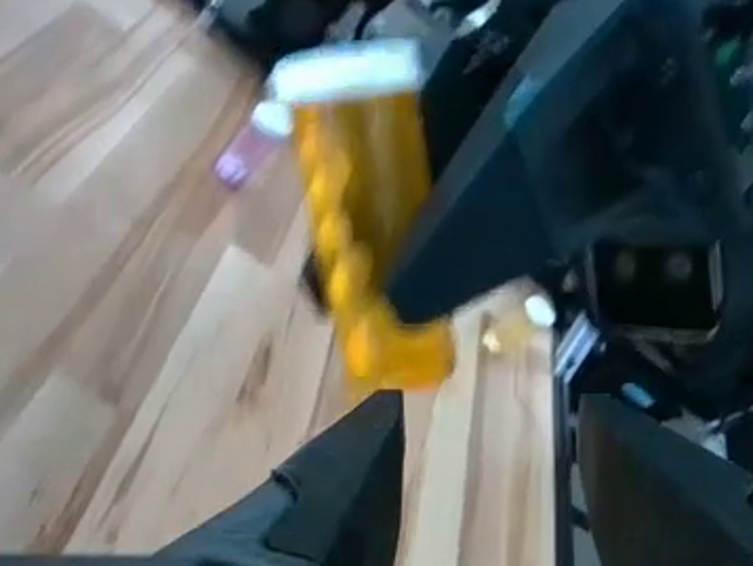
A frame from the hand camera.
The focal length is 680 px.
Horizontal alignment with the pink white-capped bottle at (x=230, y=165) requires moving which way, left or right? Left, judging by the image.
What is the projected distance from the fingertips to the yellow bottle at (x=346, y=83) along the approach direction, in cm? Something like 3.1 centimetres.
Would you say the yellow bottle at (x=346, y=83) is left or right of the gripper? It's left for the yellow bottle at (x=346, y=83).
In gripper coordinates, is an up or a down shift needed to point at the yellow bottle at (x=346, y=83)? It's up in the gripper's frame.
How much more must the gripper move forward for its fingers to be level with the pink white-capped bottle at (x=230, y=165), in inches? 14.7 inches forward.
